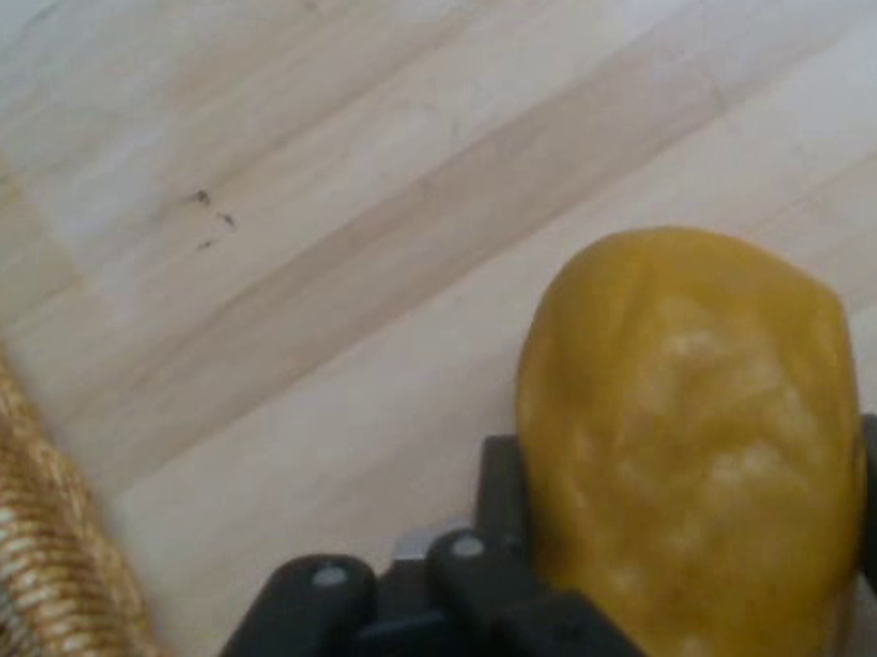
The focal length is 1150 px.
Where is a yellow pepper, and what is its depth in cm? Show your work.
Pixel: (688, 417)
Opposite edges: (524, 447), (862, 447)
Apparent size = 862 - 524 = 338 px
Real size ≈ 4.8 cm
Depth = focal length × real size / apparent size = 1150 × 4.8 / 338 = 16.3 cm
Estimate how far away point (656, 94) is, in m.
0.240
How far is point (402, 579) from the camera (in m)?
0.141
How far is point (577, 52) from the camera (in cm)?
24.5
